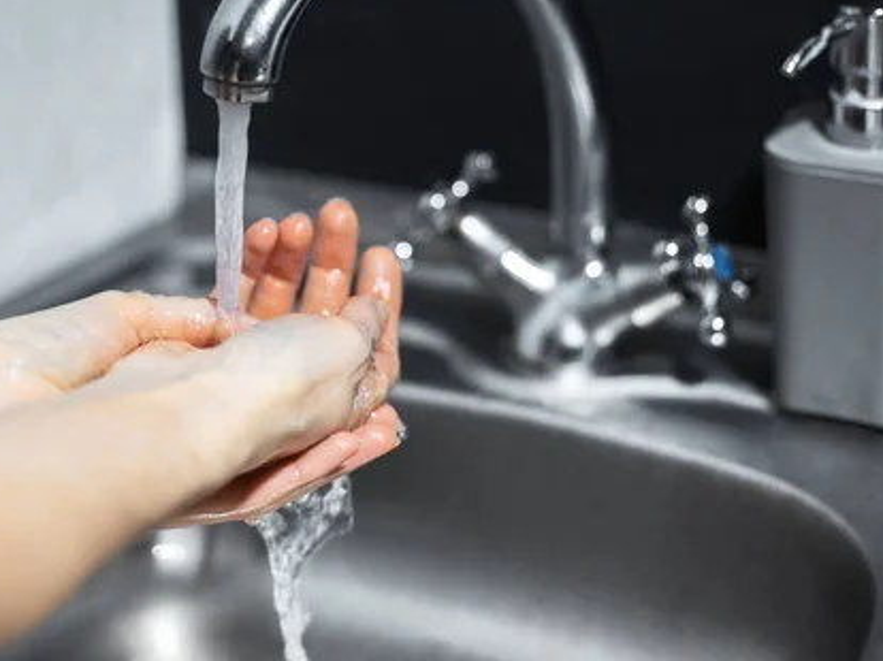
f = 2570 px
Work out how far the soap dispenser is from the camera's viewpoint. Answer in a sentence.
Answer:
I'd estimate 1022 mm.
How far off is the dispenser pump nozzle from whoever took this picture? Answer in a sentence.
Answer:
The camera is 1029 mm from the dispenser pump nozzle.
